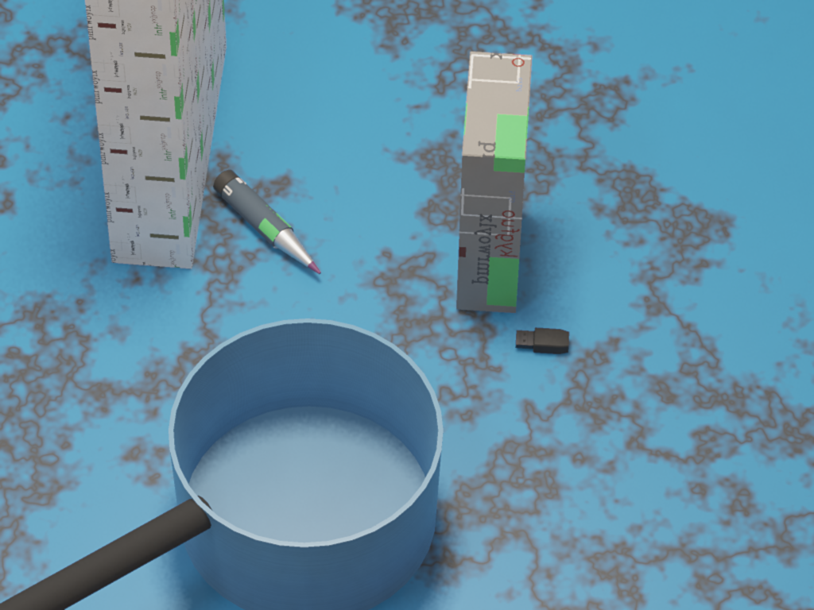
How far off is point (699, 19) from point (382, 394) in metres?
0.422

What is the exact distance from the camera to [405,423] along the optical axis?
214.9cm

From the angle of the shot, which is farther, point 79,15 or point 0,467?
point 79,15

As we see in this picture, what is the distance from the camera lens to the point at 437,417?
2072 mm

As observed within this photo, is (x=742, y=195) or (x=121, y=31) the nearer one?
(x=121, y=31)

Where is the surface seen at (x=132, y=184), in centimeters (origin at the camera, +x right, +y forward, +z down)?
(-18.0, 218.5, -7.9)

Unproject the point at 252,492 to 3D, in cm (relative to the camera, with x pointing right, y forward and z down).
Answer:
(-9.9, 214.6, 12.1)

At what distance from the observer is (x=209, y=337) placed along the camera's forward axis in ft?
7.290

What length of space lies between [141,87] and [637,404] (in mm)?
389

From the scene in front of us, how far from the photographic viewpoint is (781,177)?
2307 mm

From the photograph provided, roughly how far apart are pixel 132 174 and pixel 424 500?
30.6 centimetres

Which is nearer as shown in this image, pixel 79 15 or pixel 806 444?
pixel 806 444

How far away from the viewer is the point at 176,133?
7.010 ft

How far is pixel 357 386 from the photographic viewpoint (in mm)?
2157

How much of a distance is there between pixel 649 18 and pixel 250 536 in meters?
0.574

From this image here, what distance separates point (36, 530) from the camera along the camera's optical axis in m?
2.132

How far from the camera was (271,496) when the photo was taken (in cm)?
214.4
